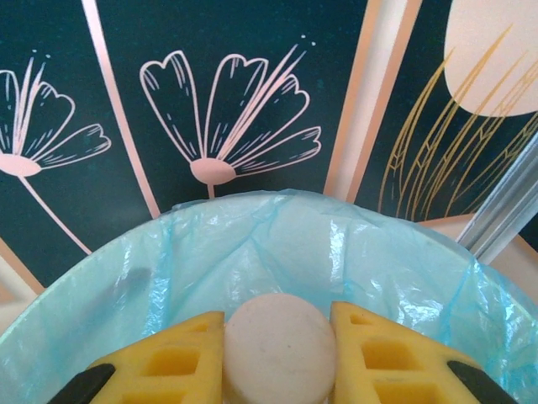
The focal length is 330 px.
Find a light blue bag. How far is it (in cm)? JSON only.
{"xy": [213, 254], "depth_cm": 21.4}
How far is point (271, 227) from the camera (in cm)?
21.4
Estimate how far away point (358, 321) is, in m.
0.081
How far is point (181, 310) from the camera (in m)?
0.215
